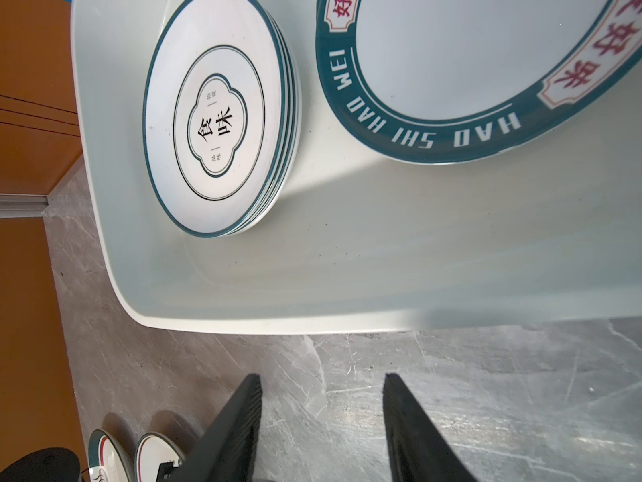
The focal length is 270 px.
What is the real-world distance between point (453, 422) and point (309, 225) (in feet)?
0.575

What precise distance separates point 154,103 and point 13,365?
0.694 meters

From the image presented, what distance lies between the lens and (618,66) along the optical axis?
112 mm

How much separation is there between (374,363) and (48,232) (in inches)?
32.40

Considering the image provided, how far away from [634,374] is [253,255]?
0.275m

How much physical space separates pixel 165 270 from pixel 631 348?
36.1 centimetres

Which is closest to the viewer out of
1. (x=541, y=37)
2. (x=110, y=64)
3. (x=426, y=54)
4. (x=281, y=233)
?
(x=541, y=37)

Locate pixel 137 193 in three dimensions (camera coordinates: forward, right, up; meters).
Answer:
(0.295, -0.200, 0.049)

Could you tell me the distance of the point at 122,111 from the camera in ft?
0.962

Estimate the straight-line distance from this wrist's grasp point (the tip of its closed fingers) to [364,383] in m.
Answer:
0.154

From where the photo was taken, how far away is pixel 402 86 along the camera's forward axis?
0.173 metres

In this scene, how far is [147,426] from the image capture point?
0.455 metres

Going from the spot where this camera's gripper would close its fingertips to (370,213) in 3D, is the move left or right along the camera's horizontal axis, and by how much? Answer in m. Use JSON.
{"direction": "right", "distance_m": 0.039}

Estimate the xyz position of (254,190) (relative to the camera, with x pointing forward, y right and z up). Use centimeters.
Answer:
(22.1, -5.4, 3.9)

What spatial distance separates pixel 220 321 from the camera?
0.175m

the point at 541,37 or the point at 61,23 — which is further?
the point at 61,23

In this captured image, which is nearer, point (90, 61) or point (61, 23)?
point (90, 61)

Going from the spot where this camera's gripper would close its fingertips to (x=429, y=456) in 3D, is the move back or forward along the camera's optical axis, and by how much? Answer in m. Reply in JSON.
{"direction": "back", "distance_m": 0.034}

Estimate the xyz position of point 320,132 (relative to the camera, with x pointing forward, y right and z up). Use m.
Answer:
(0.224, -0.001, 0.085)

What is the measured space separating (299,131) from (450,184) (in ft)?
0.381

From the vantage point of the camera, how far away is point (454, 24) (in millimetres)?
160

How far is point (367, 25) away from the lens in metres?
0.184

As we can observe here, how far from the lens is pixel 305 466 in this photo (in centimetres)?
27.6

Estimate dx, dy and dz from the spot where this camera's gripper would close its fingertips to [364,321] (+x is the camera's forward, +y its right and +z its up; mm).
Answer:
(26, 20, 14)

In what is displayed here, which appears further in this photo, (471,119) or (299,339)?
(299,339)

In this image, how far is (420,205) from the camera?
0.189 m

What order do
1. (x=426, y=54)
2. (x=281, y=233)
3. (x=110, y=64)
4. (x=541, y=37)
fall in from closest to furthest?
(x=541, y=37) → (x=426, y=54) → (x=281, y=233) → (x=110, y=64)
